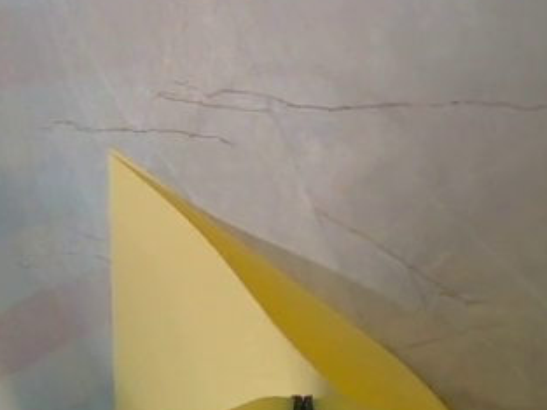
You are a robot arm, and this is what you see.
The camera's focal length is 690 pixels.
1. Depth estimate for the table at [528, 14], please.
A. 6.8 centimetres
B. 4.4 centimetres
A. 6.8 centimetres
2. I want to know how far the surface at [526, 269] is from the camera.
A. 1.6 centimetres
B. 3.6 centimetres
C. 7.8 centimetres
C. 7.8 centimetres
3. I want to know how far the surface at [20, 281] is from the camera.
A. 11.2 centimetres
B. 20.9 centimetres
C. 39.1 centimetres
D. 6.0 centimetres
B. 20.9 centimetres
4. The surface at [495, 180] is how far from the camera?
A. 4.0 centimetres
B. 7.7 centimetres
B. 7.7 centimetres
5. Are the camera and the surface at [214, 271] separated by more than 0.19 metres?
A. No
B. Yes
A. No
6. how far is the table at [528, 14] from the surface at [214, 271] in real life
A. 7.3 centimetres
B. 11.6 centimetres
A. 7.3 centimetres
